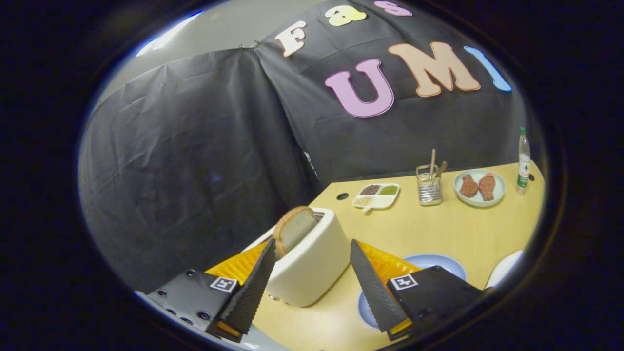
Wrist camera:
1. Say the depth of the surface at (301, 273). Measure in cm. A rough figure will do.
23
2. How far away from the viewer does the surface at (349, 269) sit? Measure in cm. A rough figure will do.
33
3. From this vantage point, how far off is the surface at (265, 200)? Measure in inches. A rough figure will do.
31
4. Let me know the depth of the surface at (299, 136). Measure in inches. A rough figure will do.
38
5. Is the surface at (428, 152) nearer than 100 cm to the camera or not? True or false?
True
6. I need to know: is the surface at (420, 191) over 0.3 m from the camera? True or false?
True
